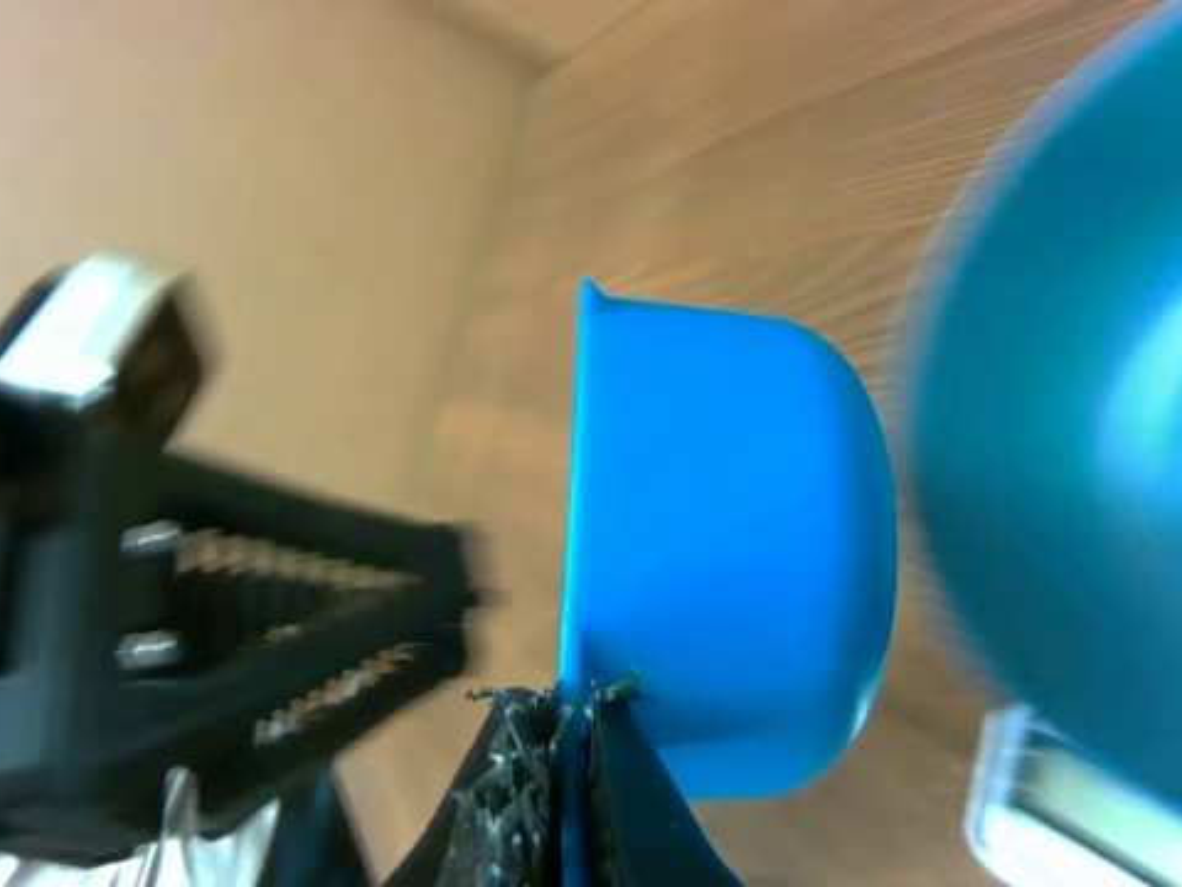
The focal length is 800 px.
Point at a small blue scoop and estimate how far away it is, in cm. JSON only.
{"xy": [730, 590], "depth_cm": 9.6}
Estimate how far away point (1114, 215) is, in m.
0.198
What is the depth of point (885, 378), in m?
0.344
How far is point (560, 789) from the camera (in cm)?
7.5
